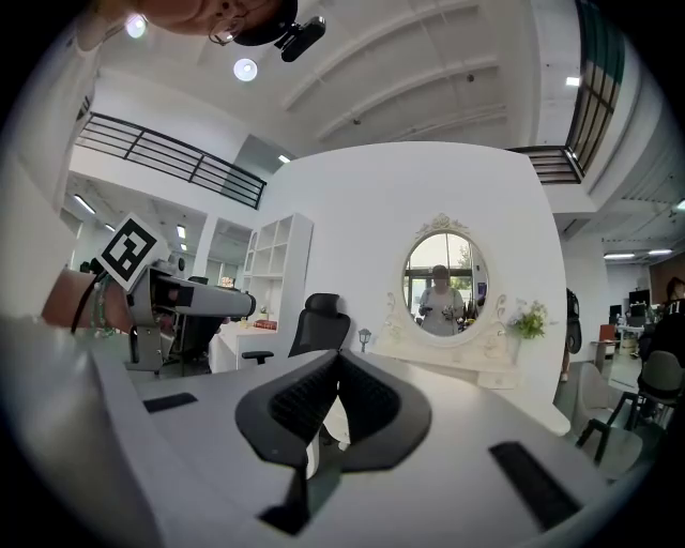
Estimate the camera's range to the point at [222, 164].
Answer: About 2.573 metres.
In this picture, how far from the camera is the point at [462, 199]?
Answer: About 0.783 metres.
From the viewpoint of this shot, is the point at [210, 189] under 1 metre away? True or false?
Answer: False.
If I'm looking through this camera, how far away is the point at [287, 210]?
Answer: About 2.134 metres.
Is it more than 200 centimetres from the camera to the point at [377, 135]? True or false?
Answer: True.
